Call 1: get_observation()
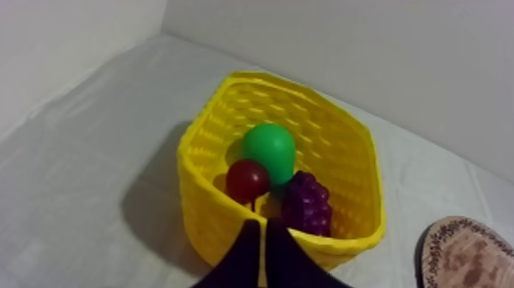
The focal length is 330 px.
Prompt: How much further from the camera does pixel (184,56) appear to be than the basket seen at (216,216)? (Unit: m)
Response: 0.403m.

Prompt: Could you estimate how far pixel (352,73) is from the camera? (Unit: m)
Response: 0.623m.

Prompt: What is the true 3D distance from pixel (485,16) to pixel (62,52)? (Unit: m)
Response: 0.739m.

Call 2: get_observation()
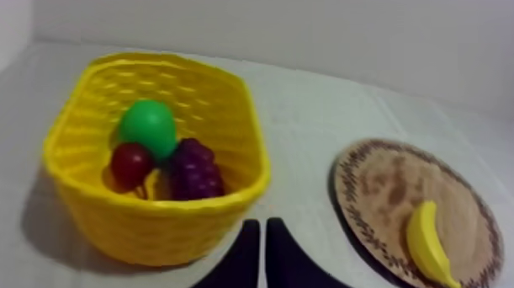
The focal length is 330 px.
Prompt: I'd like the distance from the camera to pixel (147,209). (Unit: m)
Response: 0.201m.

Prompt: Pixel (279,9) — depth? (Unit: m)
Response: 0.590m.

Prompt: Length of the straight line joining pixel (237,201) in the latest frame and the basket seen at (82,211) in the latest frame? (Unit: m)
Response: 0.117m.

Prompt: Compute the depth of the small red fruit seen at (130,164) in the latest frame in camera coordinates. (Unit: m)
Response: 0.315m.

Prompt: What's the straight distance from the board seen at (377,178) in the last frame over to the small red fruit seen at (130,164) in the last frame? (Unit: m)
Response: 0.318m.

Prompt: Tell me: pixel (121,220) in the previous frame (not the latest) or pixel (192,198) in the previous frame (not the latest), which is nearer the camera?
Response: Pixel (192,198) in the previous frame (not the latest).

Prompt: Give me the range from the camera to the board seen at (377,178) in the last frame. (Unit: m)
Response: 0.428m.

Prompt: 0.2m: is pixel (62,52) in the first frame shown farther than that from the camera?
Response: Yes.

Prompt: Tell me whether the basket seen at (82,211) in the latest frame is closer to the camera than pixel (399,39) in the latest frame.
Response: Yes.

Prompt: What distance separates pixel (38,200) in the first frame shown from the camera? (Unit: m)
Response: 0.292m.

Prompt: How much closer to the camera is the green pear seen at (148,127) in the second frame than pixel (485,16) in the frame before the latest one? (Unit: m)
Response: 0.134m.

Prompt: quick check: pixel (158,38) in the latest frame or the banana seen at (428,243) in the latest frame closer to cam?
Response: The banana seen at (428,243) in the latest frame.

